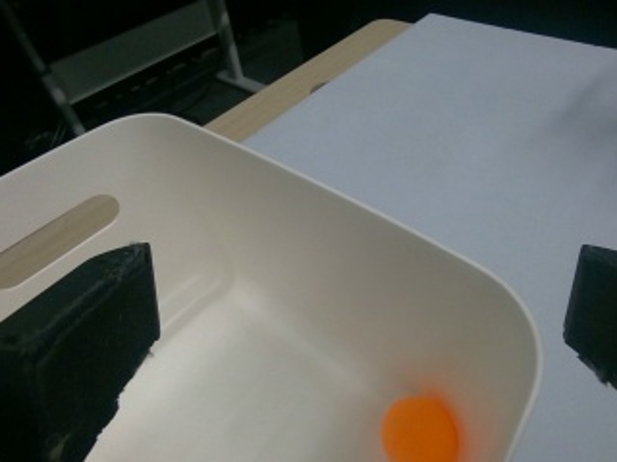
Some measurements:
Guess how far the small orange ball @ (419, 430) is from the lens. 232mm
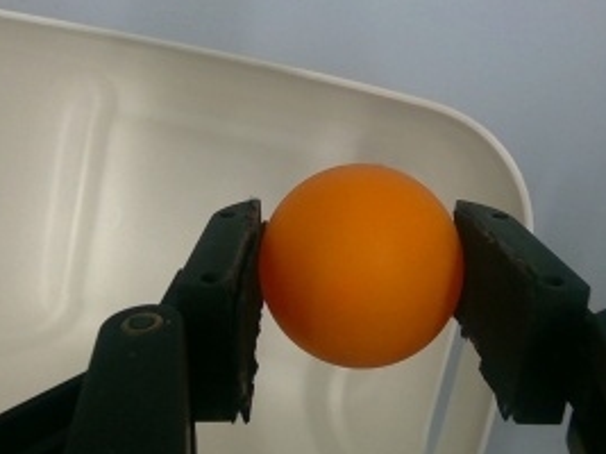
Guess how far the orange ball @ (362, 266) is from the lens. 76mm
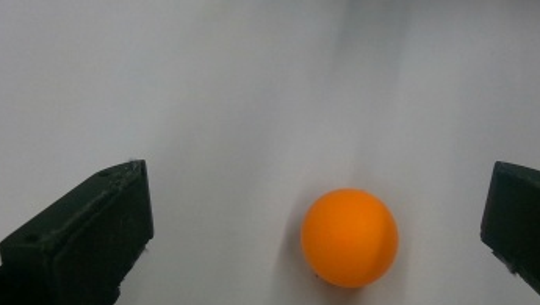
Guess how far the spot at pixel (418, 154) is from the lens. 183mm
